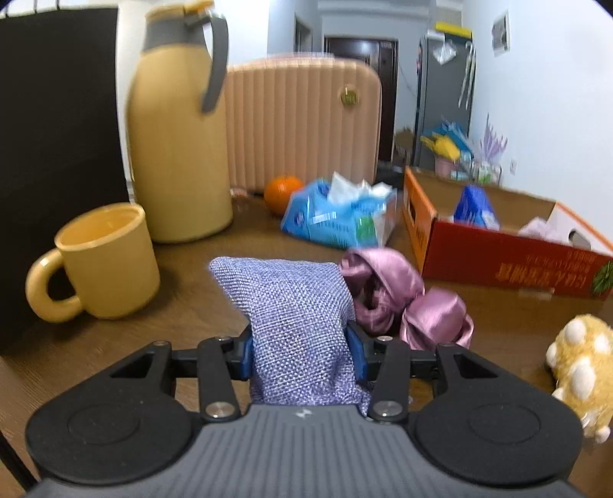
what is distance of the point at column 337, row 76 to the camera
14.4in or so.
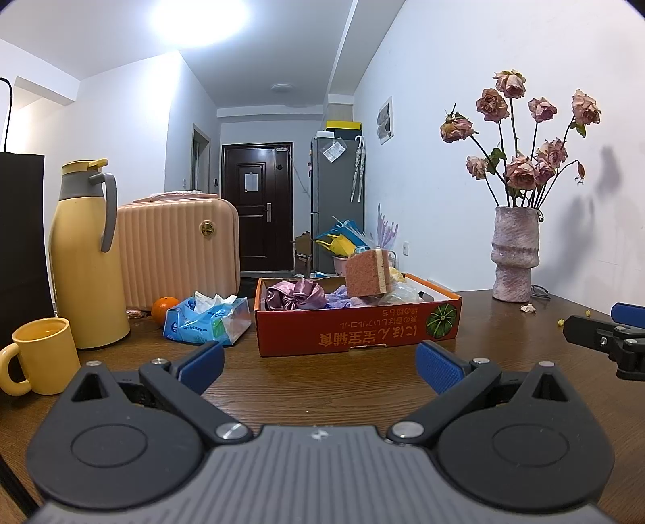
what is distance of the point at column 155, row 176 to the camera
96.4in or so.
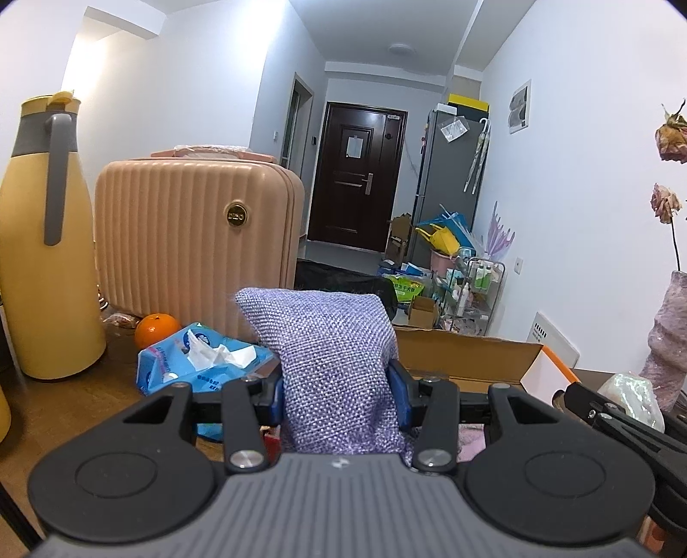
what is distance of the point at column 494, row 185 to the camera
88.4in or so.
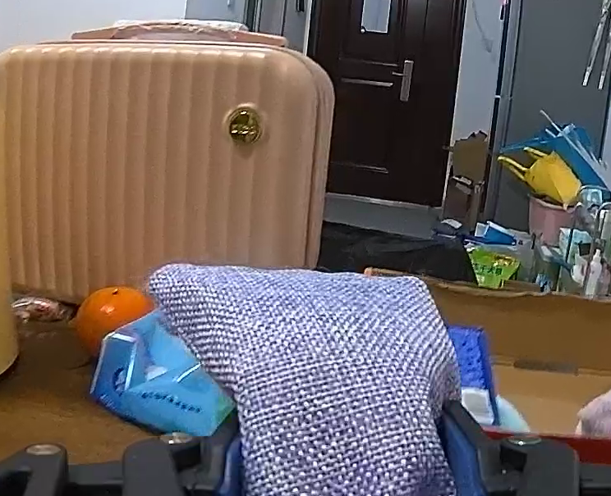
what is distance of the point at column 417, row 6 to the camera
173.6in or so.
